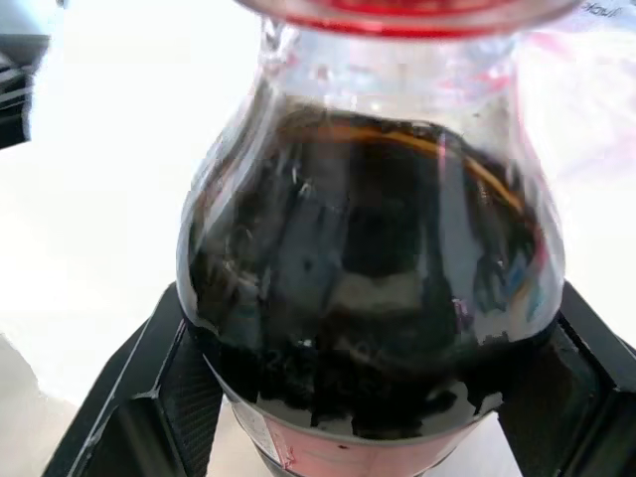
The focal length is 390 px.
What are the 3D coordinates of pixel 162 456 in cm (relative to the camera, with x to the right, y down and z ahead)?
(-2.4, 3.5, 6.1)

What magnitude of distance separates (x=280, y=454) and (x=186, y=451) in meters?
0.021

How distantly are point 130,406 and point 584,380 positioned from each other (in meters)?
0.070

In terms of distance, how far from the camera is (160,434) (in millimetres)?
60

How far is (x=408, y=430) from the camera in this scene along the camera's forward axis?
0.061m

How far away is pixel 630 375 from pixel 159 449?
0.239 feet

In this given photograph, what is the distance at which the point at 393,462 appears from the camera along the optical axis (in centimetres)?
6.9

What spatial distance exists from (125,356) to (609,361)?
0.251 ft

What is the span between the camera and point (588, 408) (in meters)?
0.059

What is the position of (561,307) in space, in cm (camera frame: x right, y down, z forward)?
(4.4, 1.2, 6.8)

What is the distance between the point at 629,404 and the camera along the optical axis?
56mm

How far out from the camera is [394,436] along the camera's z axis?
61 mm

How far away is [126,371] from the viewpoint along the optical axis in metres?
0.061

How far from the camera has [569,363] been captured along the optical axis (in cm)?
6.3

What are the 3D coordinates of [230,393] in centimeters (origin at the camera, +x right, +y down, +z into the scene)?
(-1.4, 2.6, 6.7)

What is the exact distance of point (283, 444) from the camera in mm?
70
